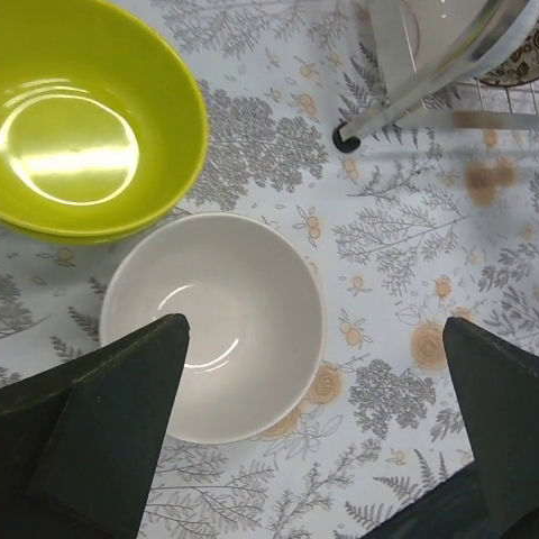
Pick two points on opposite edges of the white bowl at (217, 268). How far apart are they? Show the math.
Real size ~ 11.4 cm
Edges: (151, 234), (286, 413)
Apparent size = sqrt((286 - 151)**2 + (413 - 234)**2) = 224 px
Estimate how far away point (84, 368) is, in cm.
9.5
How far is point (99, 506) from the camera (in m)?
0.09
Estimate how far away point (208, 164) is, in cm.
29.3
